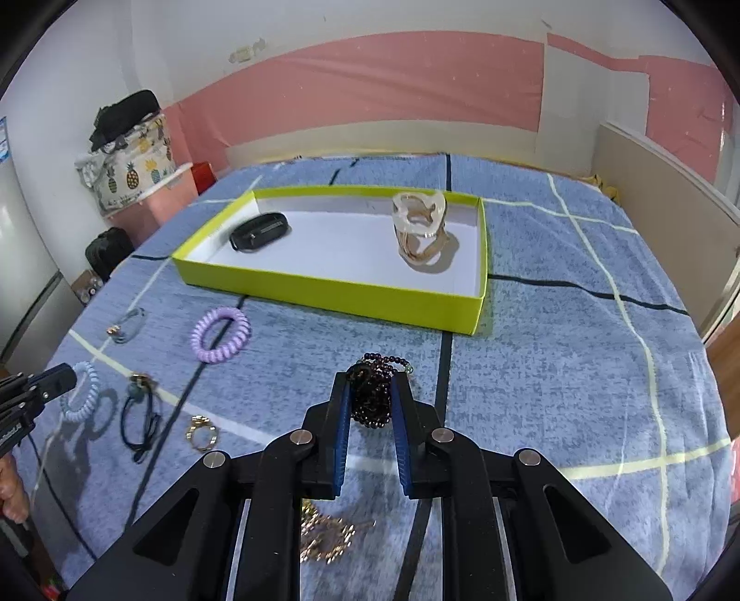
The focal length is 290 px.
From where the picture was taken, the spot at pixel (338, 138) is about 125.2 cm away.
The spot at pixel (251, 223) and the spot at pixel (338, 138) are 124.3 cm apart.
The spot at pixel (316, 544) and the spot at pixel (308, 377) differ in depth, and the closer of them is the spot at pixel (316, 544).
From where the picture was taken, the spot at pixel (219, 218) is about 28.4 cm away.
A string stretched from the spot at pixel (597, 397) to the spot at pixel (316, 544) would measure 18.2 cm.
